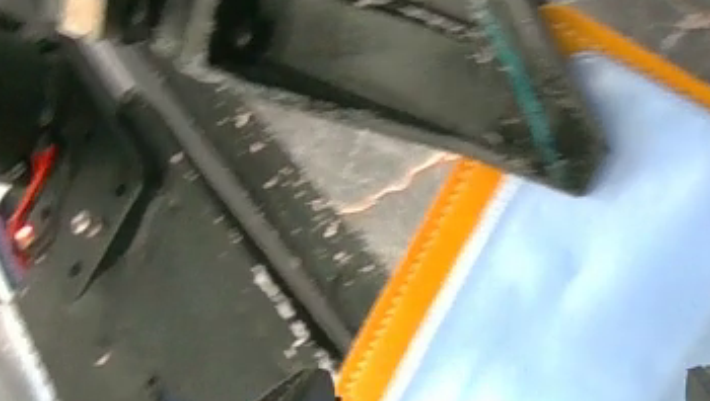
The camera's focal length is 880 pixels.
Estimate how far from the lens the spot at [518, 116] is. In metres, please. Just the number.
0.173
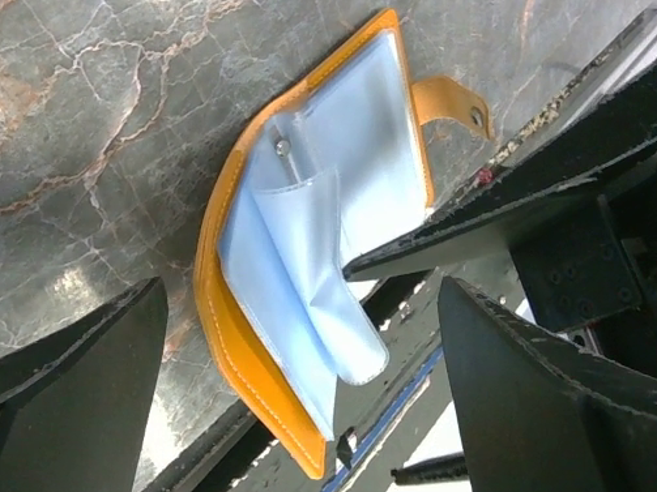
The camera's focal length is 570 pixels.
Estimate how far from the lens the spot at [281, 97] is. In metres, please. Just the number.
0.194
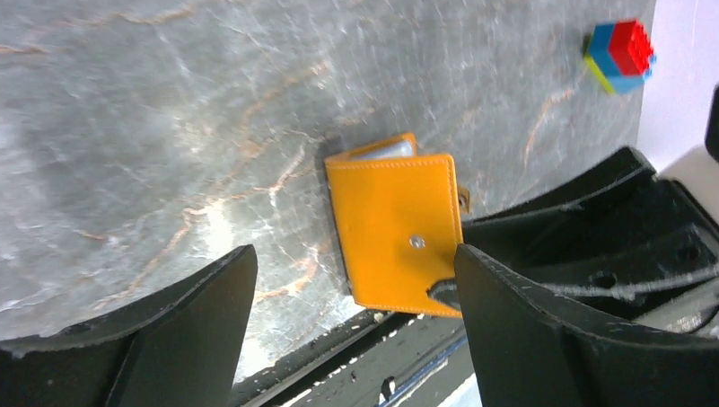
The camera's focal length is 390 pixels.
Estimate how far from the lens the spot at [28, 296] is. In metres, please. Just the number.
0.160
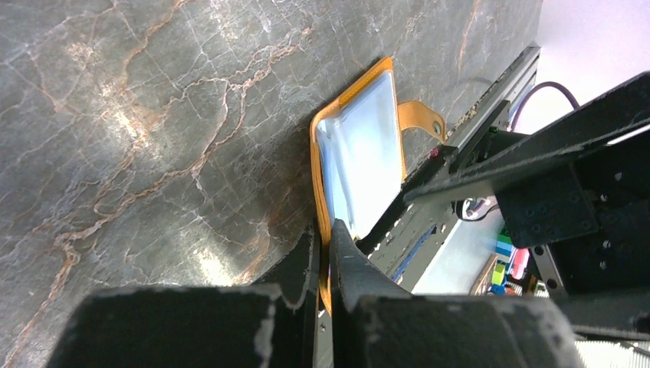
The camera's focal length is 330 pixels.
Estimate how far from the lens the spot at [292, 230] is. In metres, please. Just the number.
0.189
